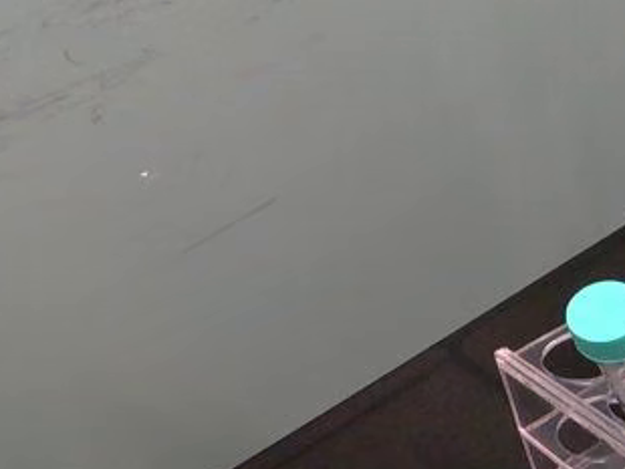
the teal cap at (611, 321) depth: 32.3cm
point (285, 327) depth: 82.7cm
point (414, 61) depth: 81.6cm
point (192, 3) depth: 70.6cm
point (150, 443) depth: 78.9cm
point (267, 323) depth: 81.6cm
